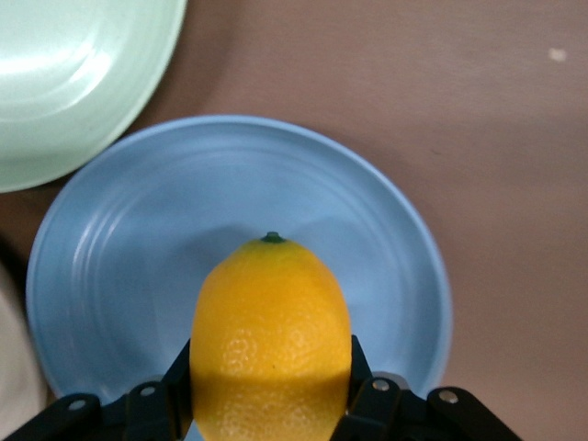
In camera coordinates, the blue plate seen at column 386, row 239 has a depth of 16.7 cm.
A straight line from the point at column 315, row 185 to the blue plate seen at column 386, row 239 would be 4.2 cm long.
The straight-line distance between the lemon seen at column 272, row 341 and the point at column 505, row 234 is 13.5 cm.
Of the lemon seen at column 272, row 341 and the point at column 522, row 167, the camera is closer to the lemon seen at column 272, row 341.
